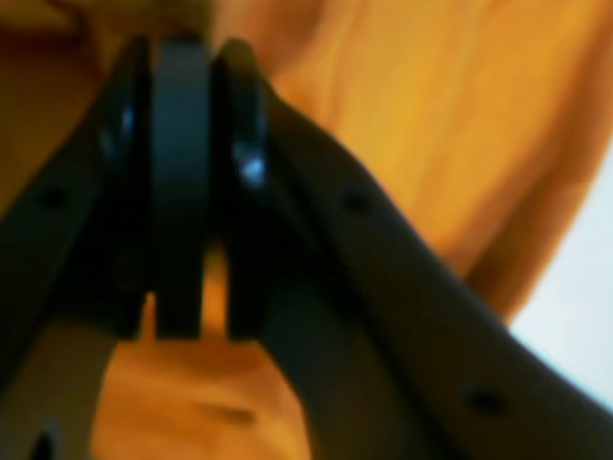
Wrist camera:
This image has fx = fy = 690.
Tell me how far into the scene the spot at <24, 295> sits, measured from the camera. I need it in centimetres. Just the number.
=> 6.7
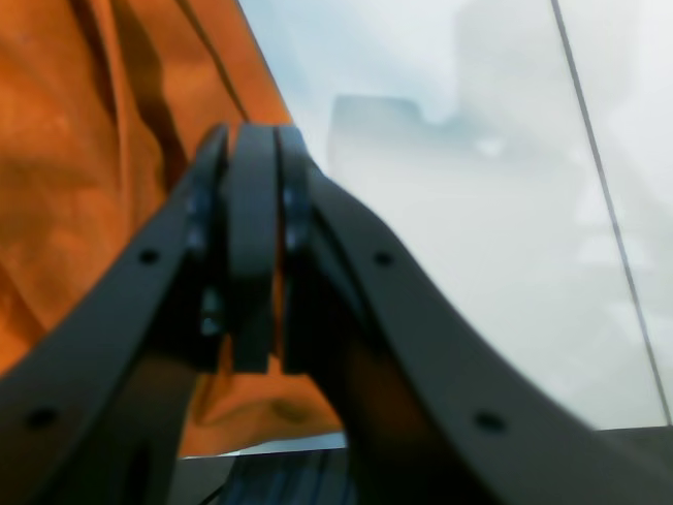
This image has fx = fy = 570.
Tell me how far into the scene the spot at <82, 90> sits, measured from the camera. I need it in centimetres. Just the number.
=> 17.6
